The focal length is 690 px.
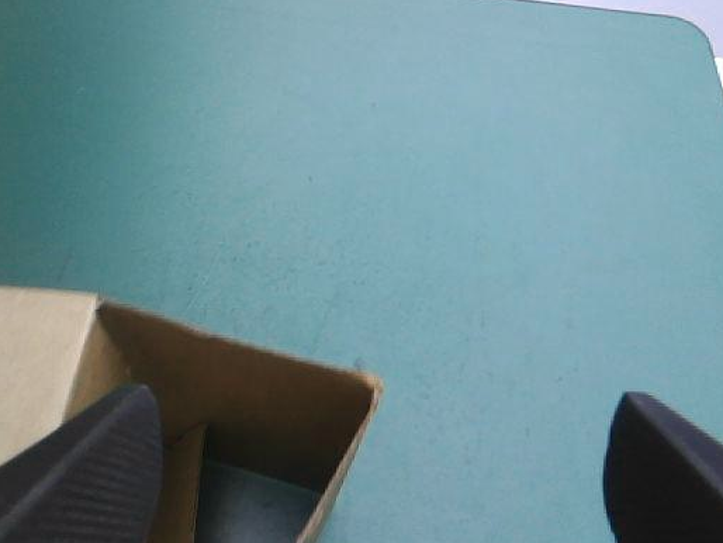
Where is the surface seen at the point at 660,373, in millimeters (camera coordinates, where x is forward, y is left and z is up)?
(468, -201, -69)

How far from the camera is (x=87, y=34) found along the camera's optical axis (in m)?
0.54

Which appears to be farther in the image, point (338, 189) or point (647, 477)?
point (338, 189)

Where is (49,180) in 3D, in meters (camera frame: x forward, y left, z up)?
(0.472, 0.208, 0.061)

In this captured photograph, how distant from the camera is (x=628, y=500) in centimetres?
11.3

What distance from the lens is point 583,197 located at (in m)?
0.53

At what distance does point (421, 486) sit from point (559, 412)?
103mm

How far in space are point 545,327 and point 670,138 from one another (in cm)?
22.0

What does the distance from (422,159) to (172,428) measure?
0.27 metres

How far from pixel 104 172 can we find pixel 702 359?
43.0cm

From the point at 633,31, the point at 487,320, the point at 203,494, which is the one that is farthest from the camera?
the point at 633,31

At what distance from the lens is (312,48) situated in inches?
22.14

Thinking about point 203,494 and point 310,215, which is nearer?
point 203,494

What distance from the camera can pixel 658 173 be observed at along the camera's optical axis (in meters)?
0.55

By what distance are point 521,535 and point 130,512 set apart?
34.3 centimetres

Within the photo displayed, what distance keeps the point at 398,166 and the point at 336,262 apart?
0.10 m

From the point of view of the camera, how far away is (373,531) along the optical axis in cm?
39.8

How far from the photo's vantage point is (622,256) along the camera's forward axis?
509mm

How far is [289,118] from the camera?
52.4cm

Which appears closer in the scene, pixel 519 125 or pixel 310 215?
pixel 310 215

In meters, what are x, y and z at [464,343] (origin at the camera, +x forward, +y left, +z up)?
(0.458, -0.068, -0.048)

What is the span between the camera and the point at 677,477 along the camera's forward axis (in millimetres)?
97

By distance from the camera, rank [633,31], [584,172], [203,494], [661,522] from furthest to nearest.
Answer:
[633,31], [584,172], [203,494], [661,522]
